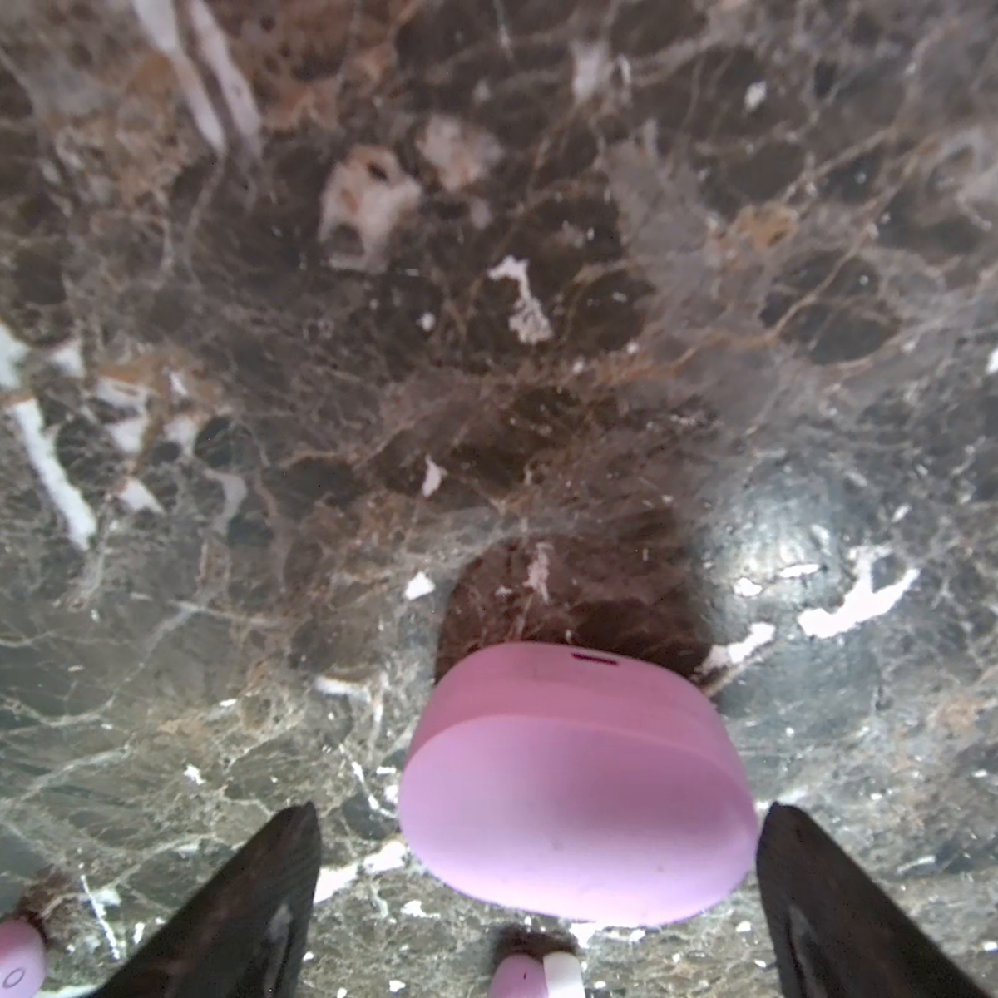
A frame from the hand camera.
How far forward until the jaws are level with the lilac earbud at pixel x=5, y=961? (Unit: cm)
1.7
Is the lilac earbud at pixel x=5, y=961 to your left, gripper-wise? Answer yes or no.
yes
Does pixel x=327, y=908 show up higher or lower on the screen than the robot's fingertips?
lower
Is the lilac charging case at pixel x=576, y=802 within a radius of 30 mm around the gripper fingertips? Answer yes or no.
yes
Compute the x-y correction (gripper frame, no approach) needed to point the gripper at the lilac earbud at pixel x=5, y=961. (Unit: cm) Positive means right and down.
(-13.0, 6.6)
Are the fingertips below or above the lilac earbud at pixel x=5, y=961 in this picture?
above
